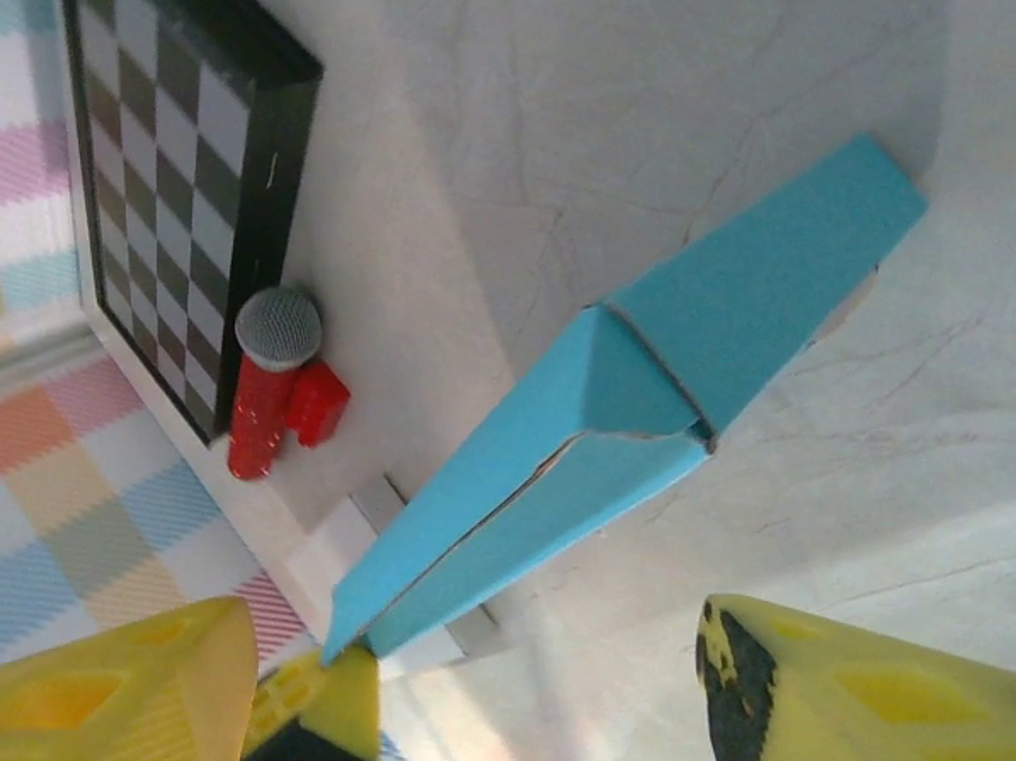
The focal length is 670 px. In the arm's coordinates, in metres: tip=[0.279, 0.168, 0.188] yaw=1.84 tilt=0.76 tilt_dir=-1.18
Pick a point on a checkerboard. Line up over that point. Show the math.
Checkerboard: at (196, 91)
Going straight down, the gripper lands at: (613, 505)
Gap right in the image ≈ -0.309 m
Gap up in the image ≈ 0.031 m
Image right, in the arm's axes = (cos(yaw), sin(yaw)) = (cos(1.84), sin(1.84)) = (-0.266, 0.964)
Image up, in the arm's axes = (-sin(yaw), cos(yaw)) = (-0.964, -0.266)
Move = gap right * image right + gap up * image up = -0.309 * (-0.266, 0.964) + 0.031 * (-0.964, -0.266) = (0.052, -0.306) m
New position = tip + move = (0.279, 0.168) + (0.052, -0.306) = (0.331, -0.138) m
Distance to move = sqrt(0.052^2 + (-0.306)^2) = 0.310 m
Lined up before the move (within 0.02 m)? 0.310 >= 0.02, so no
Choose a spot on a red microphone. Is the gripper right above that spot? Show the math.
Red microphone: at (276, 326)
Going straight down, the gripper lands at: (613, 505)
Gap right in the image ≈ -0.285 m
Gap up in the image ≈ -0.098 m, ignoring height (the point only appears above the landing spot because of the viewpoint)
Image right, in the arm's axes = (cos(yaw), sin(yaw)) = (cos(1.84), sin(1.84)) = (-0.266, 0.964)
Image up, in the arm's axes = (-sin(yaw), cos(yaw)) = (-0.964, -0.266)
Move = gap right * image right + gap up * image up = -0.285 * (-0.266, 0.964) + (-0.098) * (-0.964, -0.266) = (0.170, -0.249) m
New position = tip + move = (0.279, 0.168) + (0.170, -0.249) = (0.449, -0.081) m
Distance to move = sqrt(0.170^2 + (-0.249)^2) = 0.301 m
Lined up (within 0.02 m)? 0.301 >= 0.02, so no
